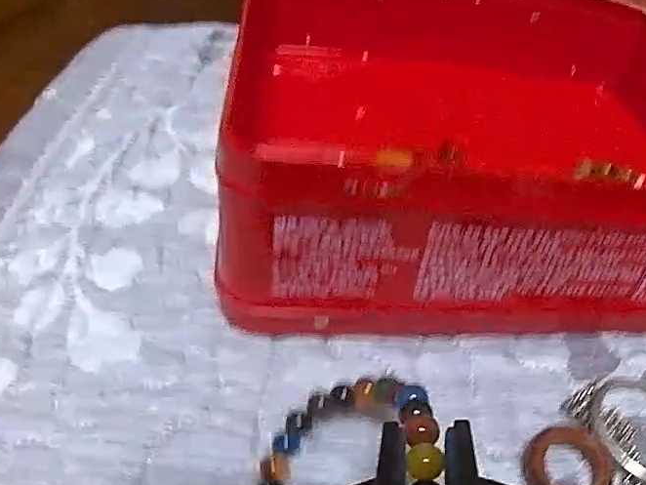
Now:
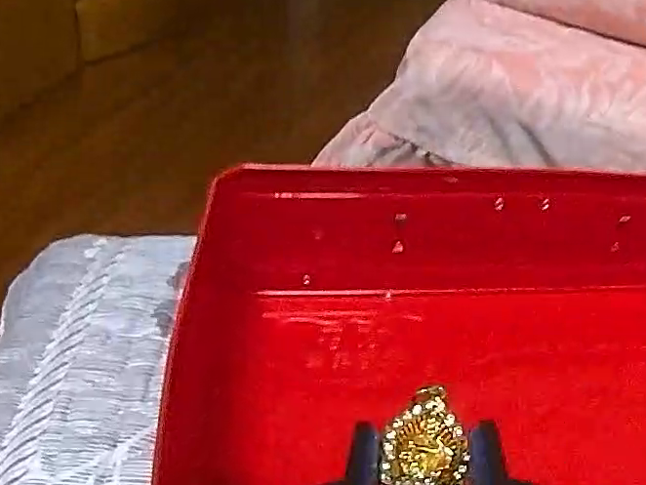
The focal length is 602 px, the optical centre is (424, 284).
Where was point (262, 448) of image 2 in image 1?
[278, 118]
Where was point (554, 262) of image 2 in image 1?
[486, 46]
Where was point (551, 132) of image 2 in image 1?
hidden
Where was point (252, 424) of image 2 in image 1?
[271, 106]
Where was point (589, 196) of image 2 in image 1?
out of view
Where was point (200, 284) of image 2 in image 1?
out of view
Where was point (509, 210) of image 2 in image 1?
out of view
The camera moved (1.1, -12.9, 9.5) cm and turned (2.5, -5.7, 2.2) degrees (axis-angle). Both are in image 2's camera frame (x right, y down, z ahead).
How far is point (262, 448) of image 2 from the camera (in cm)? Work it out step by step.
Same point in image 1: (278, 118)
Lens distortion: too large to triangulate
Estimated depth ≈ 20.7 cm
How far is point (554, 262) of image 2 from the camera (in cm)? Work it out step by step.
Same point in image 1: (486, 46)
Lens distortion: too large to triangulate
Estimated depth ≈ 26.9 cm
